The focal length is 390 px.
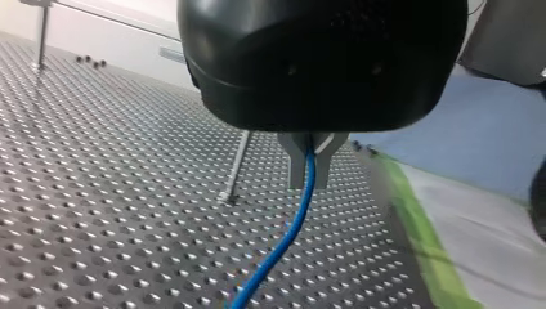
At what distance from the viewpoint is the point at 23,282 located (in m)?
0.217

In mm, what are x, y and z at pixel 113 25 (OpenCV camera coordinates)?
(-479, -416, 1153)

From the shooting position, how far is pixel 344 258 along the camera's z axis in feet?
1.135

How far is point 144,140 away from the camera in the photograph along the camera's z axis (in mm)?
452

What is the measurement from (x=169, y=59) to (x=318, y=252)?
3.259ft

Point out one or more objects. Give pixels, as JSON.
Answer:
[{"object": "post", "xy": [235, 166]}]

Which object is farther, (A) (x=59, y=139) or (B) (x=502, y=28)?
(B) (x=502, y=28)

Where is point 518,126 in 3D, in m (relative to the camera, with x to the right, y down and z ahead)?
(0.622, -0.103, 1.014)

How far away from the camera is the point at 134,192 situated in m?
0.340

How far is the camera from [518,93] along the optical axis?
1121 mm

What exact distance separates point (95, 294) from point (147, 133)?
28.1 cm

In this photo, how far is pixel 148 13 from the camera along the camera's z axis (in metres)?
1.365

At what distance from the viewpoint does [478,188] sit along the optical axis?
2.464 ft

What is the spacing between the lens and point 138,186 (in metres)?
0.353

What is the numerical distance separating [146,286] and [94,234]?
6.1cm

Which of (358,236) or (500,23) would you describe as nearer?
(358,236)

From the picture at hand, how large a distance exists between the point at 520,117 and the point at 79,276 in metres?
1.126

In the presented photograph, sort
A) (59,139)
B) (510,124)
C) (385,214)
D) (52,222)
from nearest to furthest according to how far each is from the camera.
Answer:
(52,222) → (59,139) → (385,214) → (510,124)
